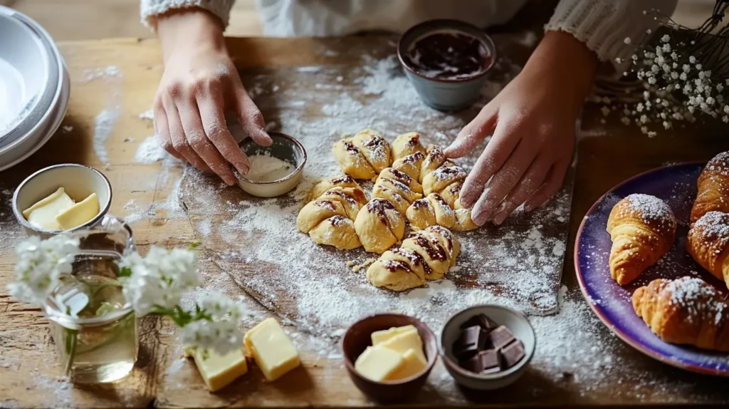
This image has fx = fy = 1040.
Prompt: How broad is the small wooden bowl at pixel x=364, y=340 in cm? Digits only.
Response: 8.1

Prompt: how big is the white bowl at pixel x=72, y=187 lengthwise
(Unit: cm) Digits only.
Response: 9.9

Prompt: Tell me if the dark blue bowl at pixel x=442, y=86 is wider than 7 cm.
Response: Yes.

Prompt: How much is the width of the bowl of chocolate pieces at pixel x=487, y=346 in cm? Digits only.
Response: 8.4

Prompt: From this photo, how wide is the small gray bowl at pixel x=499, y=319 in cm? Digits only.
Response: 8.4

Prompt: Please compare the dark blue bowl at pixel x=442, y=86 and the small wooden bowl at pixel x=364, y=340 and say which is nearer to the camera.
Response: small wooden bowl

